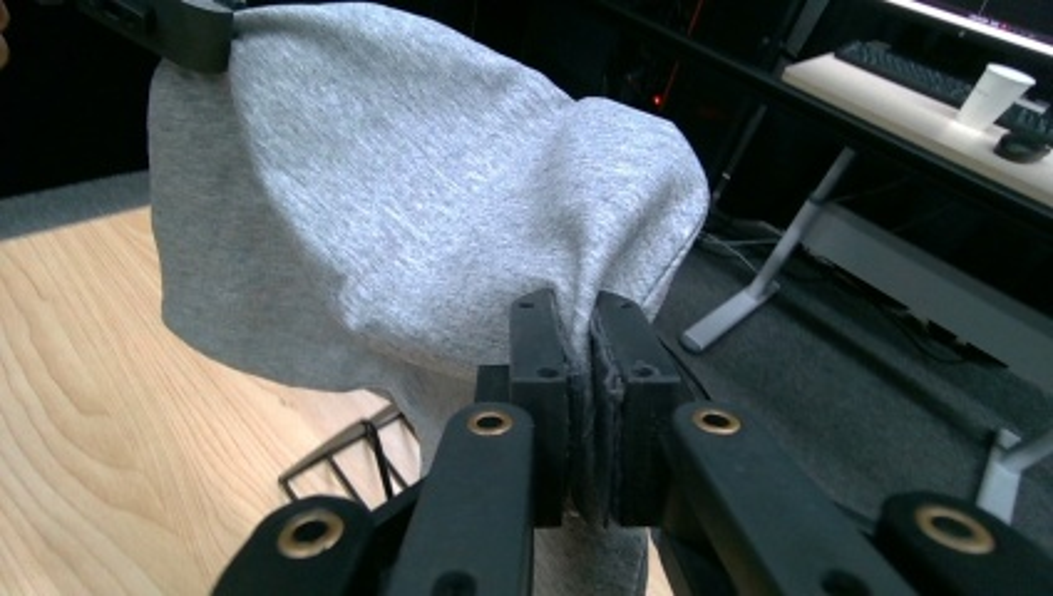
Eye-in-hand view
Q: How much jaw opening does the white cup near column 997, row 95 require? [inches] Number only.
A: 2.7
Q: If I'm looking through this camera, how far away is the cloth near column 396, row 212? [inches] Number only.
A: 6.6
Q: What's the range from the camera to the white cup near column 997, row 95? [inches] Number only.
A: 37.5
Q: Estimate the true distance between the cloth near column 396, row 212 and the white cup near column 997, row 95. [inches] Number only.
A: 48.1
